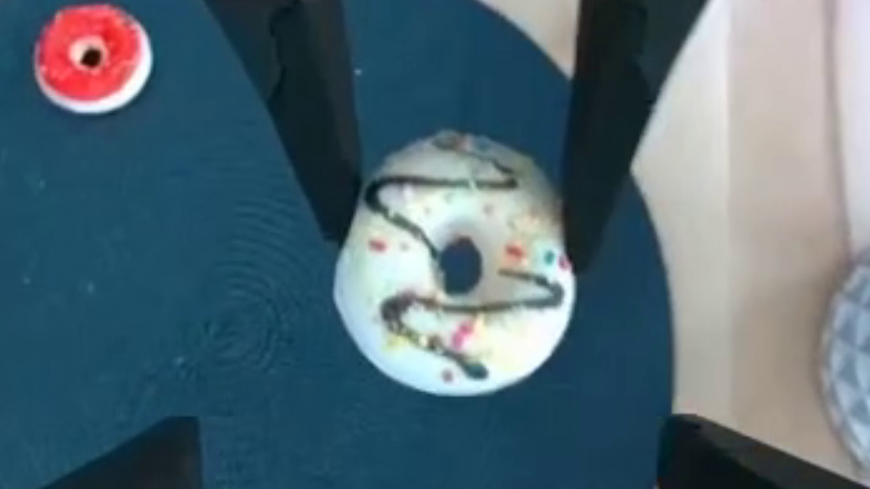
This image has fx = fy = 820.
Input: If the red donut at (94, 53) were pushed sideways toward the image's middle, would it go right or left?
Output: right
Input: After applying np.flipud to the image, which would appear higher, the cream donut at (457, 189) or the red donut at (94, 53)?
Output: the cream donut
Input: Name the side of the cream donut at (457, 189) where the red donut at (94, 53) is, left or right.
Output: left
Input: A list sorted from nearest to farthest from the camera puts the cream donut at (457, 189) before the red donut at (94, 53). Is that order wrong or correct?
Output: correct
